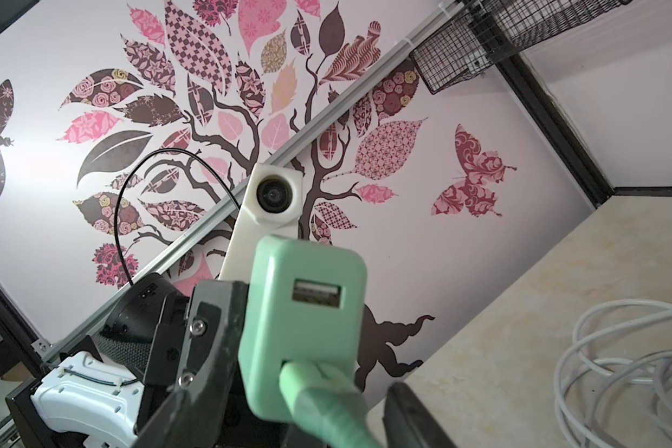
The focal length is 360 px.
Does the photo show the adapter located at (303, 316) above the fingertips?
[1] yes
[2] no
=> 1
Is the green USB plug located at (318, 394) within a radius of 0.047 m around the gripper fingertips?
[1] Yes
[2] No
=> 1
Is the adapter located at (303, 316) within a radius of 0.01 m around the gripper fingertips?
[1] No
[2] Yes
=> 1
